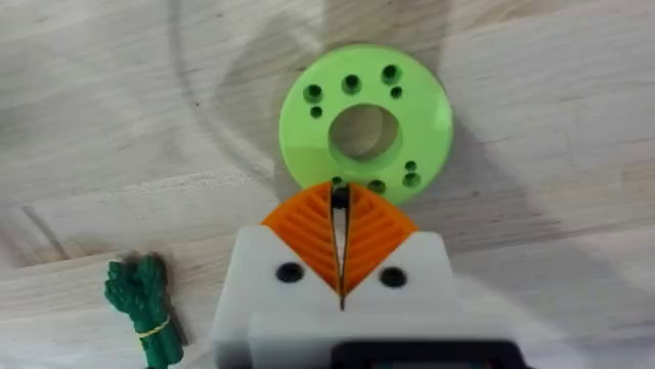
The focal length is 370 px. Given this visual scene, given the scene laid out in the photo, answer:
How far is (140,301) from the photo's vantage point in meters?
0.248

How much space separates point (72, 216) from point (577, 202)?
32.0cm

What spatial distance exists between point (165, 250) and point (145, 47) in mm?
133

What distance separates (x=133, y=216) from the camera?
0.801 ft

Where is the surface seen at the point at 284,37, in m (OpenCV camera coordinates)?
(-0.024, -0.072, 0.191)

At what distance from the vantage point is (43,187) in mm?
237

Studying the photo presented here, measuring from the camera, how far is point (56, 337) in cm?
30.0

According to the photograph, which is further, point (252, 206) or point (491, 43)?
point (252, 206)

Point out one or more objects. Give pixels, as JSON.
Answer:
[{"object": "small dark screw", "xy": [338, 195]}]

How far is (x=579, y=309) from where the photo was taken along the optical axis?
0.866ft

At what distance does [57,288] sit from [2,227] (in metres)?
0.057

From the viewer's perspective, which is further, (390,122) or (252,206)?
(252,206)

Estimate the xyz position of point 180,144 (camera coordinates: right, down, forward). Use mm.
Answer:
(-89, -21, 220)

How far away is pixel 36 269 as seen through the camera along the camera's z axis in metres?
0.268

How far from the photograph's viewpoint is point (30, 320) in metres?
0.293

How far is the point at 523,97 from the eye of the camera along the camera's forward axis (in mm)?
199

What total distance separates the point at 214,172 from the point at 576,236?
0.230 metres

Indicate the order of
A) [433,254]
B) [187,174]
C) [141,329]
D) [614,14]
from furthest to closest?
[141,329], [187,174], [614,14], [433,254]
